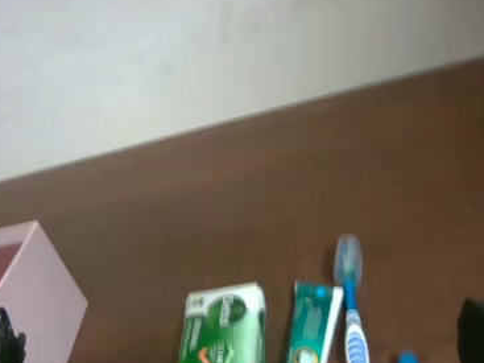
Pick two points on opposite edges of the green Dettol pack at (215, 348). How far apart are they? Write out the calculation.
Actual size ~ 5.1 cm
Endpoints: (181, 348), (263, 348)
Apparent size = 263 - 181 = 82 px
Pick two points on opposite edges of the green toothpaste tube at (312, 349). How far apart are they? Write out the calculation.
Actual size ~ 2.2 cm
Endpoints: (290, 347), (328, 352)
Apparent size = sqrt((328 - 290)**2 + (352 - 347)**2) = 38 px
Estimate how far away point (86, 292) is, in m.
0.385
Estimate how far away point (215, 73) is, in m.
0.593
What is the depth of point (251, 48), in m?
0.577
